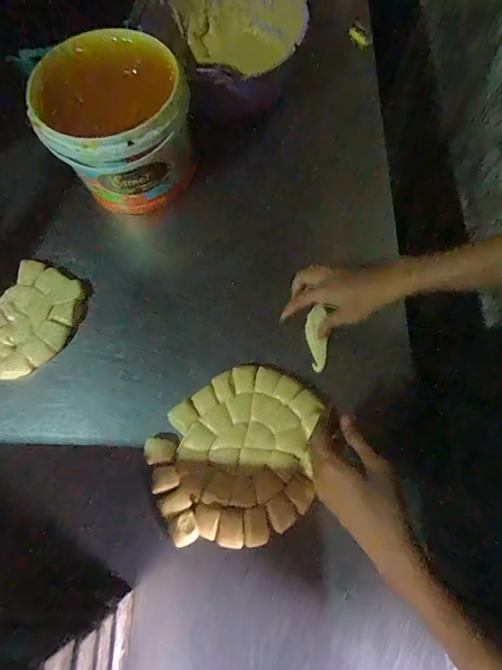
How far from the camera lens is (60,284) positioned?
61.0cm

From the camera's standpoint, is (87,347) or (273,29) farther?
(273,29)

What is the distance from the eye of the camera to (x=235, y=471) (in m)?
0.49

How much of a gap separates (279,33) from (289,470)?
0.84 meters

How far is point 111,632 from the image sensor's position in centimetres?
40.0

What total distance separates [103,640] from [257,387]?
0.32 meters

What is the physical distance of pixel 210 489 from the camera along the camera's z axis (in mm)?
491

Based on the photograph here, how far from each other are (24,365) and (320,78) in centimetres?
69.0

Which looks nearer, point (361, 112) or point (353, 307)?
point (353, 307)

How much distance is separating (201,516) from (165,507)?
0.160 feet

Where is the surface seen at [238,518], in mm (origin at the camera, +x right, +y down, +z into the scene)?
(-16, 233, 480)

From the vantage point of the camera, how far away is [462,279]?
0.44 meters

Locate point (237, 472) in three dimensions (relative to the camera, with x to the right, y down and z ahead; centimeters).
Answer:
(-1.8, 18.0, 49.4)

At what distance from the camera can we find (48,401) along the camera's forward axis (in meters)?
0.56

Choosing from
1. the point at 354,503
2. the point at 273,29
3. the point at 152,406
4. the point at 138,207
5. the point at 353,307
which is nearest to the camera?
the point at 354,503

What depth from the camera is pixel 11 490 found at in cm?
60.6

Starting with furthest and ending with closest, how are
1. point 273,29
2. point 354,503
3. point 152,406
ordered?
point 273,29
point 152,406
point 354,503

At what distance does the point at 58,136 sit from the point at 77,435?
412 mm

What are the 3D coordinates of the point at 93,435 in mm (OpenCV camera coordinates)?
(-225, 144, 540)

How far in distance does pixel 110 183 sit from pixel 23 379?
328mm

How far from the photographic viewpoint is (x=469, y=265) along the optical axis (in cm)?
43.8

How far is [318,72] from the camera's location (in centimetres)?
66.0

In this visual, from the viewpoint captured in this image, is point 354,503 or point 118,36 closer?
point 354,503
